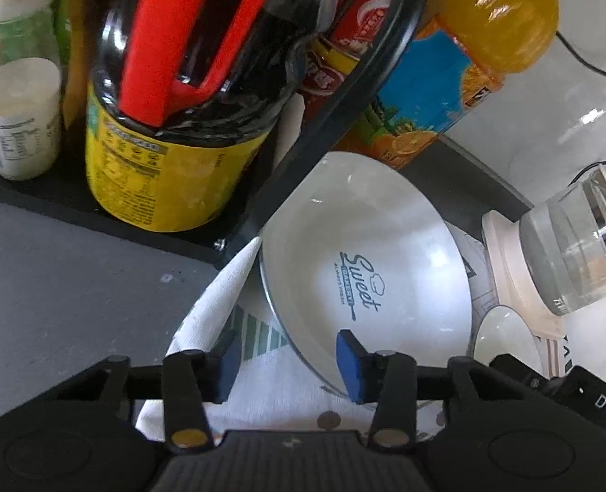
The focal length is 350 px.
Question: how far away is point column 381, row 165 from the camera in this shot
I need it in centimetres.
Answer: 29.5 centimetres from the camera.

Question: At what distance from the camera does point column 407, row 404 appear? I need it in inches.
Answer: 2.8 inches.

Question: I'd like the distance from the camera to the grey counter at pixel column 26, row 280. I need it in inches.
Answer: Looks like 6.2 inches.

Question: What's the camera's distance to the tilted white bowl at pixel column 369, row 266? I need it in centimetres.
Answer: It's about 29.0 centimetres away.

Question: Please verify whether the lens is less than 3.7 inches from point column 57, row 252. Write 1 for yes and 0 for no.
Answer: 0

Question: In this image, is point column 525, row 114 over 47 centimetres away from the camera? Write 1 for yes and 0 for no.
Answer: 0

